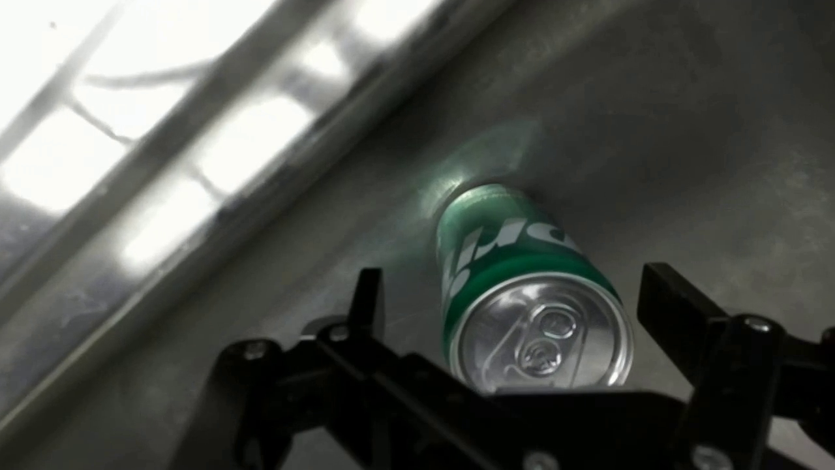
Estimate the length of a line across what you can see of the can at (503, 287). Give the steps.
Physical size ~ 5.1 cm
Opposite edges: (442, 291), (608, 281)
Apparent size = sqrt((608 - 442)**2 + (291 - 281)**2) = 166 px
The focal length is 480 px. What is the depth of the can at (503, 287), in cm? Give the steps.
Depth = focal length * physical size / apparent size = 480 * 5.1 / 166 = 14.7 cm
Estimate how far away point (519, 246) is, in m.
0.147
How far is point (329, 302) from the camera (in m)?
0.246
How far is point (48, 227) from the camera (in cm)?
10.1
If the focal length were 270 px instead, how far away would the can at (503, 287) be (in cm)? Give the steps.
Depth = focal length * physical size / apparent size = 270 * 5.1 / 166 = 8.3 cm
